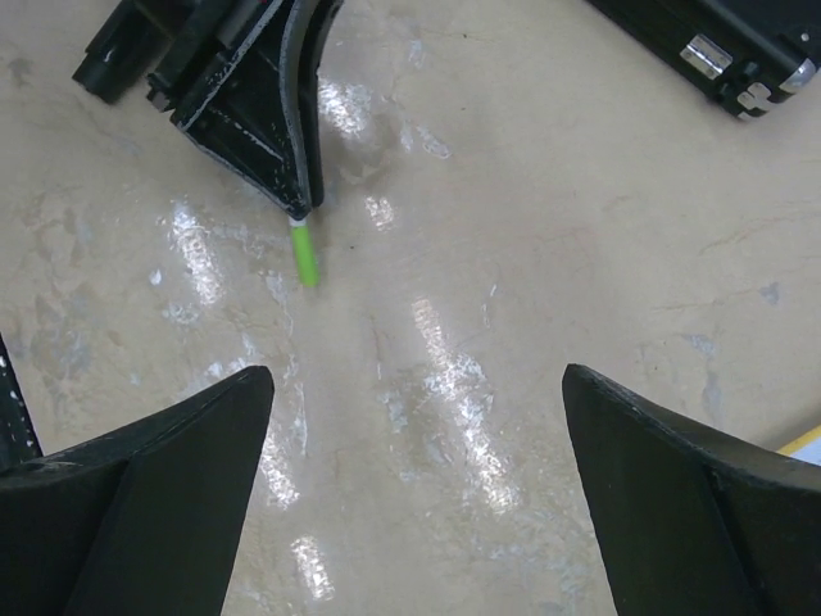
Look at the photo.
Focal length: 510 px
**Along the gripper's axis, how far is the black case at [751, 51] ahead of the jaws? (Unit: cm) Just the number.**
27.8

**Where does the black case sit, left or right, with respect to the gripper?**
right

